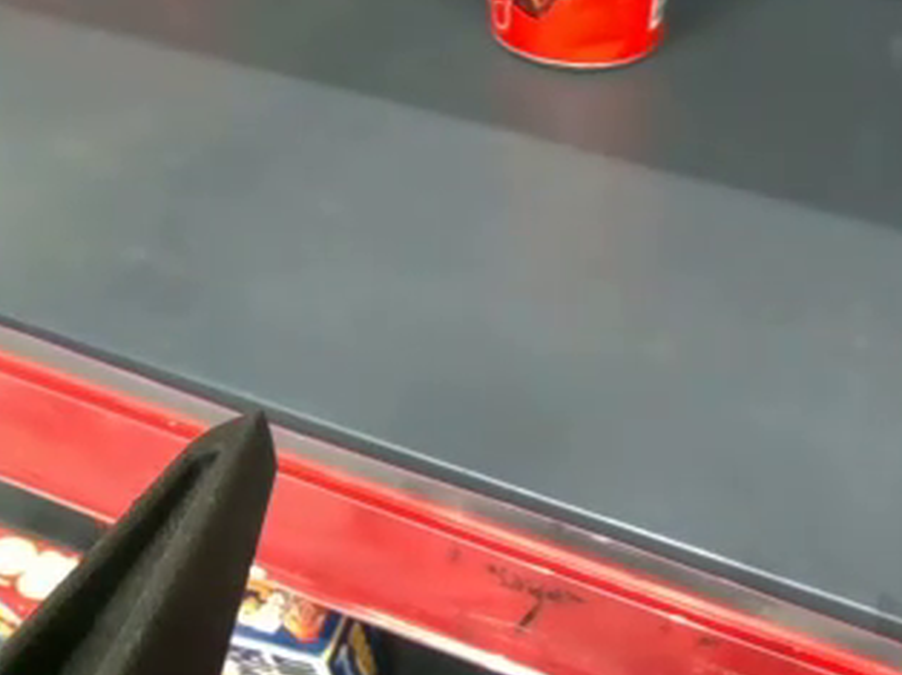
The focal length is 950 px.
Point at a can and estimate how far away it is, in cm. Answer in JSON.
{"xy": [573, 7], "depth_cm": 33.3}
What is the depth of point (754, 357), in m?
0.275
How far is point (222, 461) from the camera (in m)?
0.109
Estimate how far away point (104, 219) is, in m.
0.288
